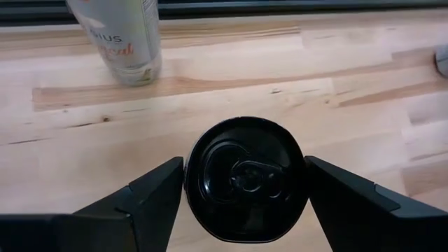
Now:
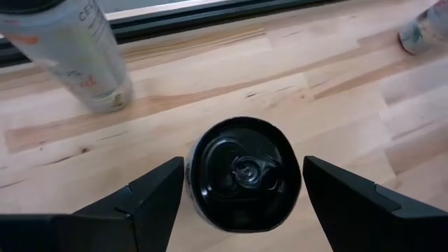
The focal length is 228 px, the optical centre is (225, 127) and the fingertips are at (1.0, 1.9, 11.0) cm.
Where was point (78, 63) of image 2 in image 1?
[123, 28]
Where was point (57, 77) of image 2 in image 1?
[96, 41]
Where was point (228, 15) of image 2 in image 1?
[264, 8]
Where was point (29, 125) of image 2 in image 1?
[57, 86]
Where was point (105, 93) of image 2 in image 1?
[137, 65]
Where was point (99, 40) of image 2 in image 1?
[147, 8]
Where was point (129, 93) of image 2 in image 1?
[157, 70]
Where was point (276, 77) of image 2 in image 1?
[304, 78]
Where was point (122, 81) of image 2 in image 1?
[155, 56]
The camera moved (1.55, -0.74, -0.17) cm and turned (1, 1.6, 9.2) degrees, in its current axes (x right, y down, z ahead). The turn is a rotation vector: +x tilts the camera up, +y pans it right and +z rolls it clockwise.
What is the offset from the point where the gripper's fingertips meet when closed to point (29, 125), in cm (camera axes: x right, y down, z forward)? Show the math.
Same point in image 1: (57, 86)
Lens distortion: small
With the camera's turn undone = (57, 86) rotated by (-1, -1.6, -9.2) degrees = (43, 118)
Disparity in x = 43 - 29 = 14 px
Pixels from centre = 43 - 225 = -182 px
Depth = (focal length · move right - pixels from centre · move ahead) / disparity = (228 · 1.55 - (-182) · (-0.17)) / 14 = (353.4 - 30.94) / 14 = 322.46 / 14 = 23.0 cm
Right of the camera ≈ -20.1 cm
Down from the camera ≈ -0.2 cm
From the fingertips = (right, down, depth) - fingertips = (-20.1, -0.2, 23.0) - (1.0, 1.9, 11.0) = (-21.1, -2.1, 12.0) cm
Would the fingertips close on that exact spot? no
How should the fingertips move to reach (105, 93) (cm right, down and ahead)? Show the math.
Same point in image 1: (137, 65)
Lens distortion: small
With the camera's turn undone = (137, 65) rotated by (-1, -1.6, -9.2) degrees = (121, 84)
Disparity in x = 121 - 105 = 16 px
Pixels from centre = 121 - 225 = -104 px
Depth = (focal length · move right - pixels from centre · move ahead) / disparity = (228 · 1.55 - (-104) · (-0.17)) / 16 = (353.4 - 17.68) / 16 = 335.72 / 16 = 21.0 cm
Right of the camera = (x - centre x) · depth / focal length = (105 - 225) · 21.0 / 228 = -11.1 cm
Down from the camera = (y - centre y) · depth / focal length = (93 - 127) · 21.0 / 228 = -3.1 cm
From the fingertips = (right, down, depth) - fingertips = (-11.1, -3.1, 21.0) - (1.0, 1.9, 11.0) = (-12.1, -5.0, 10.0) cm
Would the fingertips close on that exact spot? no
